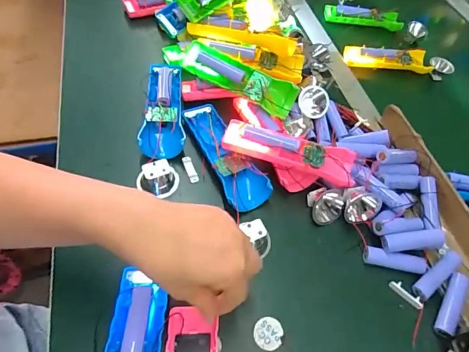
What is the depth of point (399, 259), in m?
0.374
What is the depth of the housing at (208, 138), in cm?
43.3
